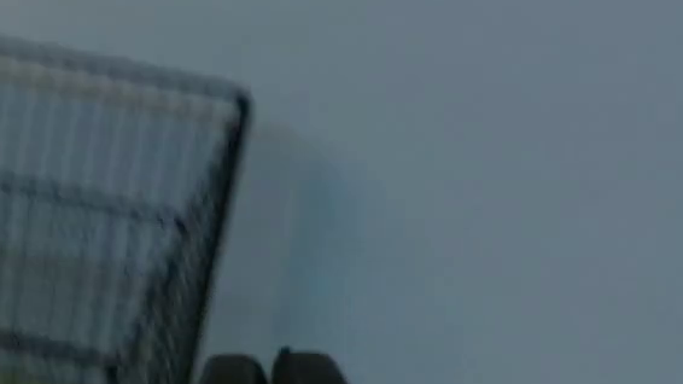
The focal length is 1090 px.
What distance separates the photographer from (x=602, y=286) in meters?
0.580

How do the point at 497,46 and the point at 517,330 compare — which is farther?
the point at 517,330

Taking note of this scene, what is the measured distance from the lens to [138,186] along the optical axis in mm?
574

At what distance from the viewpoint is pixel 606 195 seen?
0.564 m

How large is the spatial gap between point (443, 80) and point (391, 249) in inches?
3.83

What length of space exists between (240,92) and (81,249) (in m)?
0.122

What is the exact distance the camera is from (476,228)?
1.897 ft

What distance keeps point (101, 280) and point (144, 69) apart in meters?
0.116

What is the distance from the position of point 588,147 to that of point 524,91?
43 mm

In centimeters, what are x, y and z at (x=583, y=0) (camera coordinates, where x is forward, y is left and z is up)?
(52.6, -11.3, 9.0)

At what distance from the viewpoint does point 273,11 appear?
0.544 m

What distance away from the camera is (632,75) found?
538mm

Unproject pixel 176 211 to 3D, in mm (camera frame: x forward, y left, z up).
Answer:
(573, 87, -11)

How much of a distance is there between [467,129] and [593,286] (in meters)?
0.105

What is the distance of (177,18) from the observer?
0.551 m

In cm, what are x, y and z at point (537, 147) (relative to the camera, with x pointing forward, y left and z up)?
(55.8, -9.7, 2.2)

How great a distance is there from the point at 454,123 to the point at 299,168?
8.3 centimetres

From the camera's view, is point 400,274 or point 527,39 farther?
point 400,274

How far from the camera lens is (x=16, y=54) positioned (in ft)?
1.843

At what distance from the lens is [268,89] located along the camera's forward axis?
0.561 metres
